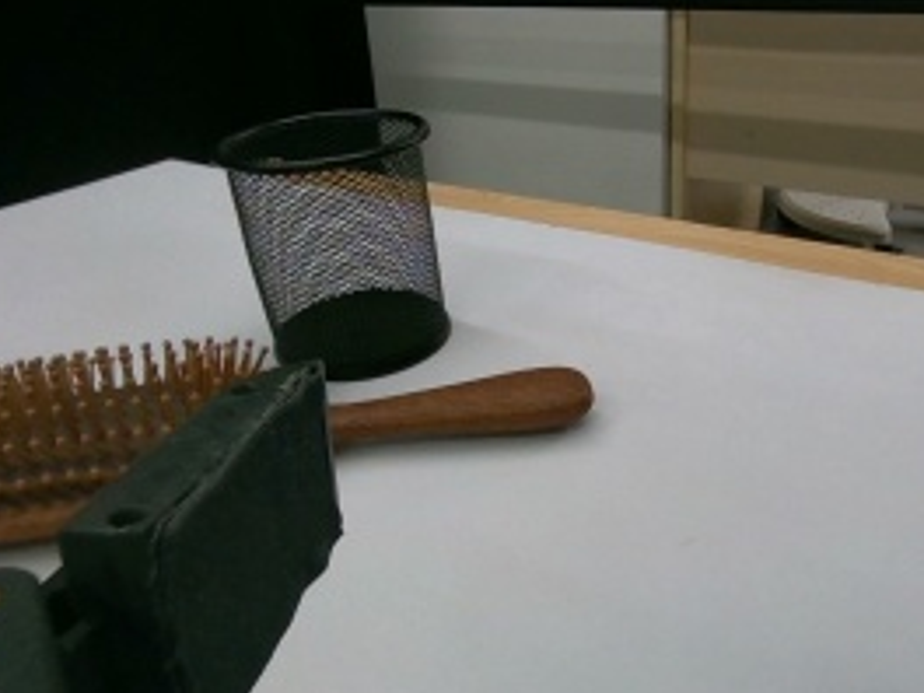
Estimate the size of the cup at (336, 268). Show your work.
Real span: about 12.9 cm
Edge pixels: (320, 112), (349, 380)
Span in the image = sqrt((349 - 320)^2 + (380 - 112)^2) = 270 px
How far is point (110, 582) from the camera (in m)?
0.062
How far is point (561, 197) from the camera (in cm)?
170.5
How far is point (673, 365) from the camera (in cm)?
33.7
